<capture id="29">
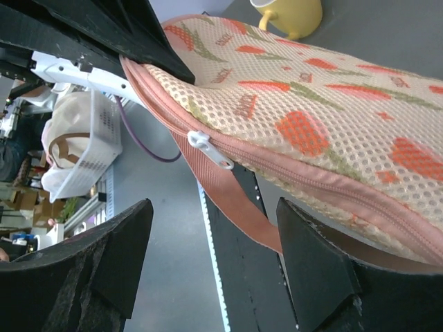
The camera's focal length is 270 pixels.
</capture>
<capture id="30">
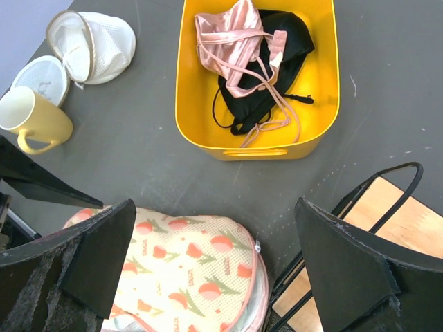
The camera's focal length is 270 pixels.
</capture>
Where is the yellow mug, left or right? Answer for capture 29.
right
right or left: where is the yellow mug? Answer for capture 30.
left
